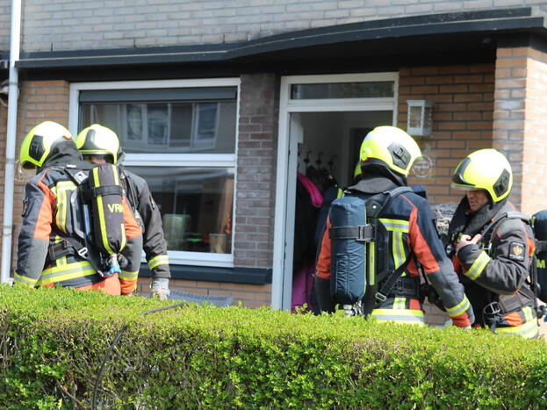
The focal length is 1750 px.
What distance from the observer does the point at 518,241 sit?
32.6 feet

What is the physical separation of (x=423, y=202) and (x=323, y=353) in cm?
253

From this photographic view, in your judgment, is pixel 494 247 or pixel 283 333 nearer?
pixel 283 333

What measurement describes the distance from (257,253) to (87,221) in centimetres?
548

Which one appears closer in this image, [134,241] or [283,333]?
[283,333]

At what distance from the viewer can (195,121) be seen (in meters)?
17.9

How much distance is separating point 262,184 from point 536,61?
409 centimetres

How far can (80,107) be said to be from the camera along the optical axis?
62.3ft

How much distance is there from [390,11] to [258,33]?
5.83ft

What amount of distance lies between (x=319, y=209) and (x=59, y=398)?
31.3ft

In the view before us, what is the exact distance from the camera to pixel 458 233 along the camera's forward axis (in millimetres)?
10477

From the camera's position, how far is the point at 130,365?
7.74 m

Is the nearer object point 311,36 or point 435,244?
point 435,244

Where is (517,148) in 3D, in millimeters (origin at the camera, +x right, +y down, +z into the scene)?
(1852, -426, 13276)

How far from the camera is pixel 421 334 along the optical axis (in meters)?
7.18

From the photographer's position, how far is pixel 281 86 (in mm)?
16859

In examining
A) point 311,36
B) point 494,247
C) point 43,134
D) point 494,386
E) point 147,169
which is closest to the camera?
point 494,386

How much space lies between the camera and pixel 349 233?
29.1 feet

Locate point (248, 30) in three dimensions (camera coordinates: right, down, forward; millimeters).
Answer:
(-246, -1688, 16924)

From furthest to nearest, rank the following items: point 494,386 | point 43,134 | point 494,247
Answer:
point 43,134 → point 494,247 → point 494,386

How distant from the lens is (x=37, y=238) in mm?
11019

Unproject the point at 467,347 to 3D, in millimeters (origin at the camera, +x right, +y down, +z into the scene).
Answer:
(750, 550, 6761)

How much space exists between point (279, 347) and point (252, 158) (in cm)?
983
